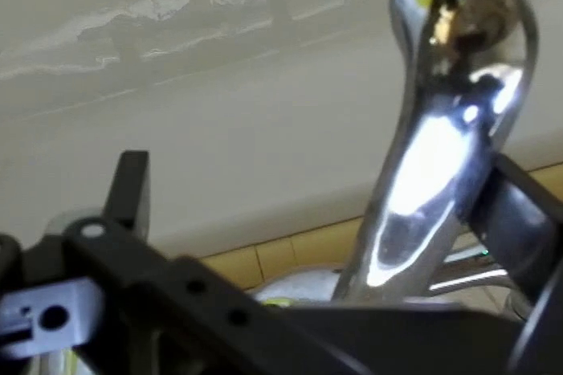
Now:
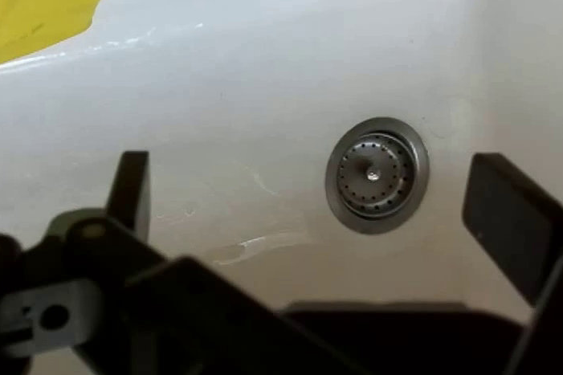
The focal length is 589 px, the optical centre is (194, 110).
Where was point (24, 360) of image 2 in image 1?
on the gripper
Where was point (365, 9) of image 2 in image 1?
out of view
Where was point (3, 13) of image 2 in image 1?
out of view
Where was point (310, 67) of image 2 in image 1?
out of view
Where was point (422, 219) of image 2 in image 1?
out of view
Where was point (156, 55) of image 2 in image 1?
out of view
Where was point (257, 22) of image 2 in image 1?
out of view
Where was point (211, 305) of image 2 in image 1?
on the gripper
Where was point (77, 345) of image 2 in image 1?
on the gripper
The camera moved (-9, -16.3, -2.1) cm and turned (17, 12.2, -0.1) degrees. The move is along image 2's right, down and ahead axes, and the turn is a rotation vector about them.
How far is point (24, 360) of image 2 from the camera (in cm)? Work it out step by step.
Match in image 1: it moves with the camera, so can't triangulate
Depth ≈ 11.5 cm
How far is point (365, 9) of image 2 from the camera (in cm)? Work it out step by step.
Match in image 1: out of view, so can't triangulate
Depth ≈ 51.8 cm
